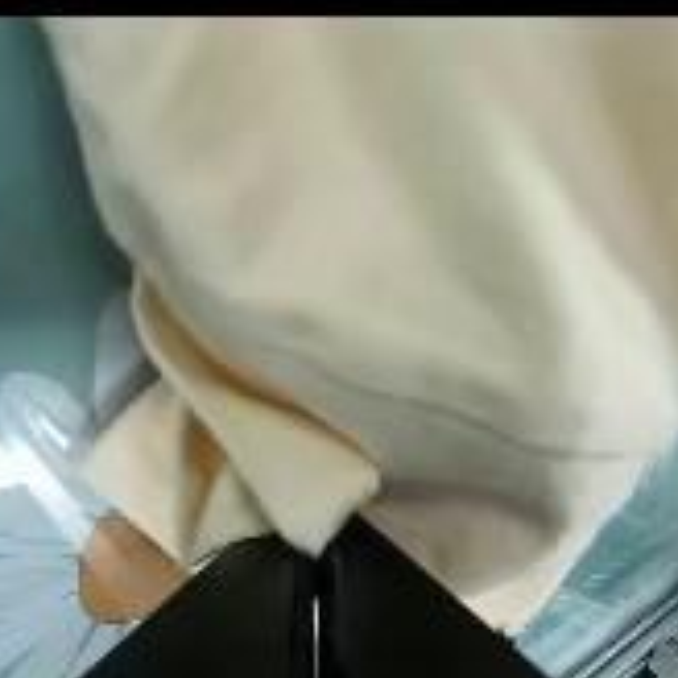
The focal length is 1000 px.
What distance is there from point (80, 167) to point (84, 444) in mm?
55

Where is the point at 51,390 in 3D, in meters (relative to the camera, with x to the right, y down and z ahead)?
(-0.052, 0.009, 0.179)

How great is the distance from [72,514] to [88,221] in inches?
2.40

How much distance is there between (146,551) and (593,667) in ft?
1.40

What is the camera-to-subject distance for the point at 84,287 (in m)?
0.17

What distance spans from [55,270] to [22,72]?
0.03m

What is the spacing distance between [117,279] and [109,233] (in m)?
0.01

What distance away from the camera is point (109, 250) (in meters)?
0.18

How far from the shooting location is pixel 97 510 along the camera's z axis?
199 mm

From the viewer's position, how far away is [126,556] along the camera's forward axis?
8.34 inches

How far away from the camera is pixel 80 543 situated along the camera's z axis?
7.87 inches

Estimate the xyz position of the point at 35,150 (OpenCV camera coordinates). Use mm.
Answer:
(-48, -30, 158)

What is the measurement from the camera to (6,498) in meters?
0.18

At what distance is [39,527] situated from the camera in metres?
0.19

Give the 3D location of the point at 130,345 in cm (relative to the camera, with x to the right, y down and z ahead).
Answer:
(-4.0, 0.1, 18.9)

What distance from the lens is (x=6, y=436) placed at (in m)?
0.17

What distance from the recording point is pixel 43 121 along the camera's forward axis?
0.16 meters

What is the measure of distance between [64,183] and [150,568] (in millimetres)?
95
